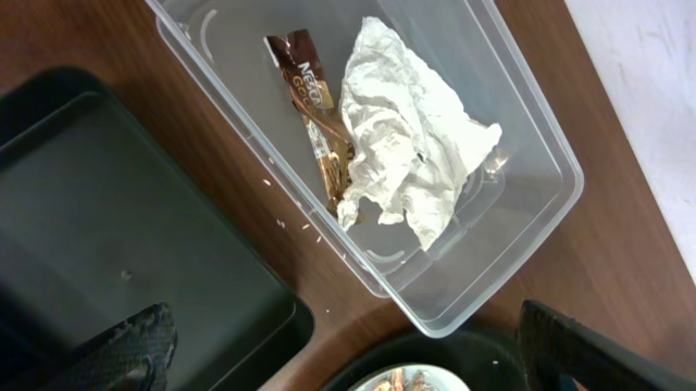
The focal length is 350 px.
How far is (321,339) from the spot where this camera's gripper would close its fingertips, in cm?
26.7

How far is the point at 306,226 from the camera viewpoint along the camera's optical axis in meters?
0.326

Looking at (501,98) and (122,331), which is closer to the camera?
(122,331)

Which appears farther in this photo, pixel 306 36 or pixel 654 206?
pixel 654 206

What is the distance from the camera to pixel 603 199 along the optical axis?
1.462ft

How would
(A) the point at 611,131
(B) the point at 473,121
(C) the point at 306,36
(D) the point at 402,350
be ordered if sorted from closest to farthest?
(C) the point at 306,36 < (B) the point at 473,121 < (D) the point at 402,350 < (A) the point at 611,131

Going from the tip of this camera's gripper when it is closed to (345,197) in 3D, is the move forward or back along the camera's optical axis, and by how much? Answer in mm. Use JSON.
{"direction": "forward", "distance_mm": 185}

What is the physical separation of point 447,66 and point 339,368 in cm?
31.1

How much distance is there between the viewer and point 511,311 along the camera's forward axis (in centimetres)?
41.3

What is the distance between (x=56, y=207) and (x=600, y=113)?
0.568 m

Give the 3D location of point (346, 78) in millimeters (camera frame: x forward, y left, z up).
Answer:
(308, 3, 103)

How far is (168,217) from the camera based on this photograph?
11.30 inches

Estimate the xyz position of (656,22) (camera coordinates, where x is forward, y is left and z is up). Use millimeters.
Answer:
(344, -302, 172)

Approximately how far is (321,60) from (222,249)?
18.8cm

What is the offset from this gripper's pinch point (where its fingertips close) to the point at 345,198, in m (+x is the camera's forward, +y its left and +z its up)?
(0.185, 0.002, 0.033)

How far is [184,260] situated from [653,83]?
0.510 meters

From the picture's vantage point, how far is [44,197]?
0.850 ft

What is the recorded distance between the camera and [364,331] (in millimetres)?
354

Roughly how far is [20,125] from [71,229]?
0.080 m

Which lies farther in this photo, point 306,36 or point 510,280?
point 510,280

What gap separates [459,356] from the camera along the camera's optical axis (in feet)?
1.273

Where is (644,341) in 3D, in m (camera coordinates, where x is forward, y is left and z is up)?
(0.494, -0.417, -0.205)

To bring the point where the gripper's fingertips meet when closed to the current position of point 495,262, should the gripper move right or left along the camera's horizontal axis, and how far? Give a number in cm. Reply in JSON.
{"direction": "right", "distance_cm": 11.8}

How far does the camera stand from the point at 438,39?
0.322m

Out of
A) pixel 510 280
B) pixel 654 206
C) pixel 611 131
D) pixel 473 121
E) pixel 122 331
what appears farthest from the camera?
pixel 654 206

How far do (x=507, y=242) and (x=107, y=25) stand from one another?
36.0 cm

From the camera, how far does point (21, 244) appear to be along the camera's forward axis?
257 mm
